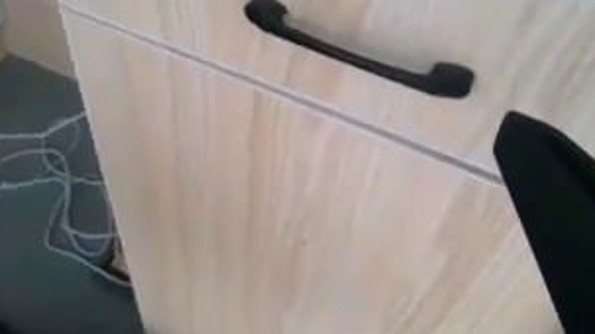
Length of the straight line joining the drawer handle near (x=352, y=55) and the surface at (x=69, y=252)? Report lengths in inches. A rough figure will do.
Answer:
39 inches.
The surface at (x=2, y=112) is how far from the camera? Report lengths in inches. A rough figure will do.
Answer:
53 inches.
Is the surface at (x=491, y=236) in front of the drawer handle near (x=352, y=55), as seen from the camera?
Answer:
No.
Estimate the distance from the camera to the surface at (x=65, y=87). Report lengths in inches. A rough figure will do.
Answer:
55 inches.
Please determine whether the surface at (x=108, y=109) is closer to the camera than the surface at (x=122, y=48).
Answer:
No.
